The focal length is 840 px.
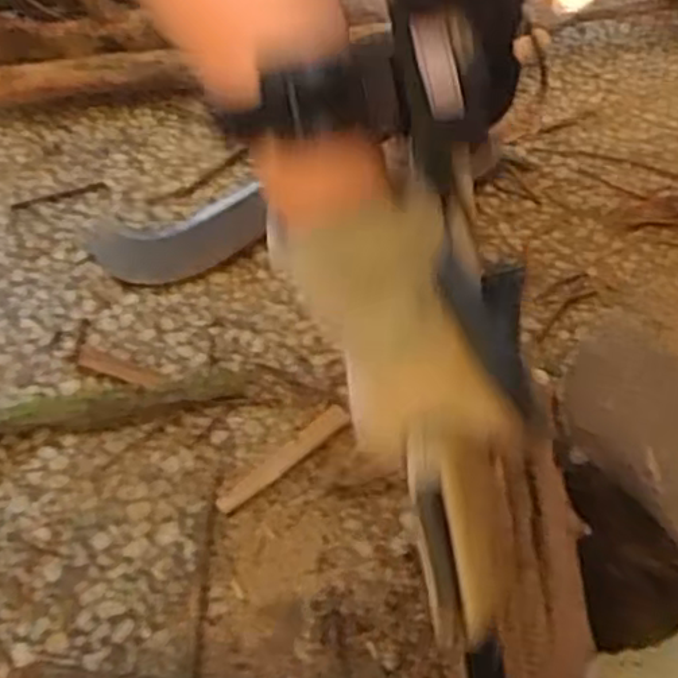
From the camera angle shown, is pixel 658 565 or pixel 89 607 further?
pixel 89 607

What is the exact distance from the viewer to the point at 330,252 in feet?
0.995

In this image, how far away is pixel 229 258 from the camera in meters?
0.738

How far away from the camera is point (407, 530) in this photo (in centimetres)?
55.7

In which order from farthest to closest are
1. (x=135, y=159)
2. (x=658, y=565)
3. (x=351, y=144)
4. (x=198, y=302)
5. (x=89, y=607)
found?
(x=135, y=159)
(x=198, y=302)
(x=89, y=607)
(x=658, y=565)
(x=351, y=144)

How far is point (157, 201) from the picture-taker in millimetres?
812

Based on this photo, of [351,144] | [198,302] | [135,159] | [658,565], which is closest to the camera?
[351,144]

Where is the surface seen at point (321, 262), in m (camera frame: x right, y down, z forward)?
(-0.005, -0.028, 0.304)

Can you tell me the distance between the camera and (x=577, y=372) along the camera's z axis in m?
0.487

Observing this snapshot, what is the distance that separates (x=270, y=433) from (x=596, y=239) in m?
0.332

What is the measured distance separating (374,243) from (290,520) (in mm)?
317

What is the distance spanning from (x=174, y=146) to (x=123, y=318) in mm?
227

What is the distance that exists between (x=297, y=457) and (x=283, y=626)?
0.381ft

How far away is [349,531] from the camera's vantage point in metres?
0.566

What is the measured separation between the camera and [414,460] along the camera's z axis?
1.076ft

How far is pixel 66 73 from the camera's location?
2.915 ft

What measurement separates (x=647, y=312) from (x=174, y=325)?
1.271 feet

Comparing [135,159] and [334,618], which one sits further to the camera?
[135,159]

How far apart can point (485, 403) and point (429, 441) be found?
0.086 ft

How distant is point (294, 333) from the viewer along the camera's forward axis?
687mm

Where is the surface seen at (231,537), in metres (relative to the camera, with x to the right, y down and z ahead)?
(-0.066, 0.126, 0.573)

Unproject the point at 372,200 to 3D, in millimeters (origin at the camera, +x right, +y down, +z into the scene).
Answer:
(13, -51, 304)

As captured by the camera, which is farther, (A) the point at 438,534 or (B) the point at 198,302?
(B) the point at 198,302
